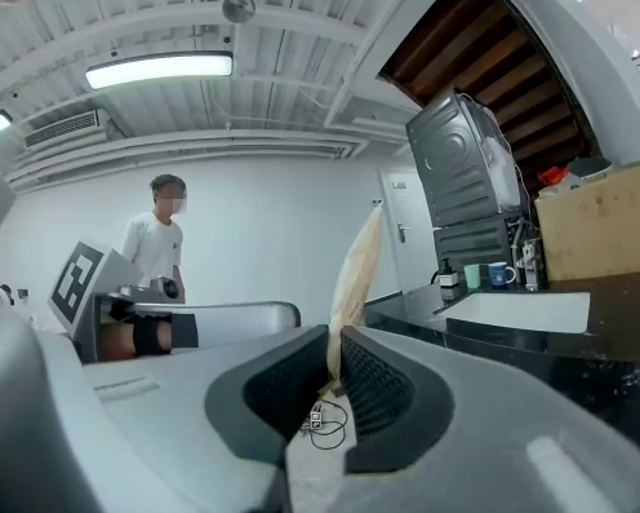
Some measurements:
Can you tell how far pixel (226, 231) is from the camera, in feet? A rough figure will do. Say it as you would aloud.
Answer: seven feet
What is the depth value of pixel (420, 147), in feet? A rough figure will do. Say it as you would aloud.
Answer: four feet
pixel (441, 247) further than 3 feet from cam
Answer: yes
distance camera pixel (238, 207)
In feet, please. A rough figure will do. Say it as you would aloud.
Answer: seven feet
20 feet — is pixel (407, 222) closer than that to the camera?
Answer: yes
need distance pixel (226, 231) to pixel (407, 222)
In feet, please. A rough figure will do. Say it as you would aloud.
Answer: nine feet
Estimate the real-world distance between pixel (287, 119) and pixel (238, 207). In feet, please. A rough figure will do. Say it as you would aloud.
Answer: four feet
